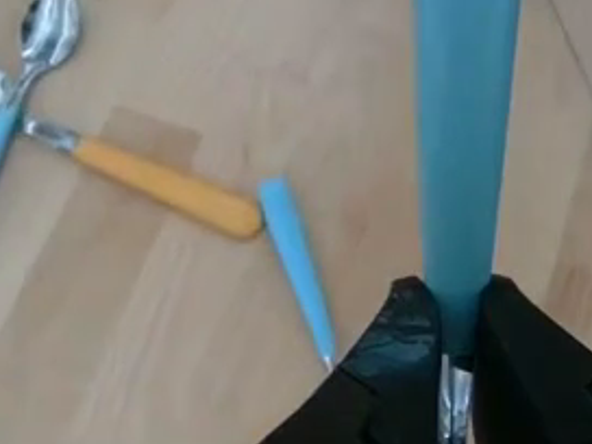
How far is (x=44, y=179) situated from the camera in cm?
35.7

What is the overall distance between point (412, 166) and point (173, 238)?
124 millimetres

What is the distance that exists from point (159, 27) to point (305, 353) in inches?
7.37

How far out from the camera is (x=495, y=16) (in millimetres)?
85

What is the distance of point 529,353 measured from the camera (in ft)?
0.251

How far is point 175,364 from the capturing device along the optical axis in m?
0.332

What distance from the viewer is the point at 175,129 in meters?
0.363

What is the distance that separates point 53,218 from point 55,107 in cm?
5.8

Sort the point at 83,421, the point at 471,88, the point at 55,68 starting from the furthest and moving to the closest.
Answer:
the point at 55,68
the point at 83,421
the point at 471,88

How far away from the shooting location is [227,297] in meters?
0.340

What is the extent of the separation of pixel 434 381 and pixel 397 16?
336mm

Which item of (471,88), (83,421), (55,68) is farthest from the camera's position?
(55,68)

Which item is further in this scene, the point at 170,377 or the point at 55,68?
the point at 55,68

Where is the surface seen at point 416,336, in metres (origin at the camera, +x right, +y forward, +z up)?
(0.014, 0.083, -0.013)

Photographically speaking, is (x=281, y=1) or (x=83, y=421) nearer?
(x=83, y=421)

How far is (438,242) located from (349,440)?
0.041m

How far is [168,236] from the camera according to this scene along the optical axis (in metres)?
0.349

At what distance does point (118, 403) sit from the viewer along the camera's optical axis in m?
0.328

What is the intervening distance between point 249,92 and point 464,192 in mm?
287

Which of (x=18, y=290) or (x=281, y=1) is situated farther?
(x=281, y=1)

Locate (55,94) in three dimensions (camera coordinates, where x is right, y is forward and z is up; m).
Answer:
(-0.120, 0.369, 0.065)

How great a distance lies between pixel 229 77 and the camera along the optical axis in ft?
1.217

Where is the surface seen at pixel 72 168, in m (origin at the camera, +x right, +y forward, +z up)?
(-0.108, 0.359, 0.027)
